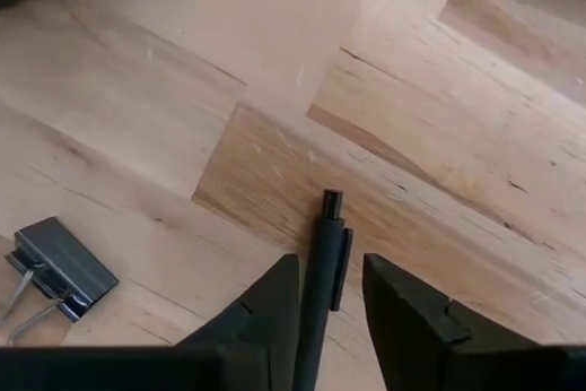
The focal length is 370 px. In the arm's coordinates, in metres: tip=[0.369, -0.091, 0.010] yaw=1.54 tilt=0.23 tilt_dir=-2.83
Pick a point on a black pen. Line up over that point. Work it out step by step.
Black pen: at (326, 260)
Where the gripper would land: (336, 254)
Error right in the image ≈ -0.003 m
Error up in the image ≈ -0.002 m
Image right, in the arm's axes = (cos(yaw), sin(yaw)) = (cos(1.54), sin(1.54)) = (0.031, 1.000)
Image up, in the arm's axes = (-sin(yaw), cos(yaw)) = (-1.000, 0.031)
Move = error right × image right + error up × image up = -0.003 × (0.031, 1.000) + (-0.002) × (-1.000, 0.031) = (0.002, -0.003) m
Goal = tip + move = (0.369, -0.091) + (0.002, -0.003) = (0.371, -0.094) m
Distance to move = √(0.002² + (-0.003)²) = 0.004 m
Lined up already (within 0.02 m)? 0.004 < 0.02, so yes
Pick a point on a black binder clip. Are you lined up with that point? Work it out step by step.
Black binder clip: at (52, 281)
Where the gripper would land: (336, 254)
Error right in the image ≈ -0.095 m
Error up in the image ≈ -0.009 m
Image right, in the arm's axes = (cos(yaw), sin(yaw)) = (cos(1.54), sin(1.54)) = (0.031, 1.000)
Image up, in the arm's axes = (-sin(yaw), cos(yaw)) = (-1.000, 0.031)
Move = error right × image right + error up × image up = -0.095 × (0.031, 1.000) + (-0.009) × (-1.000, 0.031) = (0.006, -0.095) m
Goal = tip + move = (0.369, -0.091) + (0.006, -0.095) = (0.375, -0.186) m
Distance to move = √(0.006² + (-0.095)²) = 0.095 m
Lined up (within 0.02 m)? 0.095 ≥ 0.02, so no
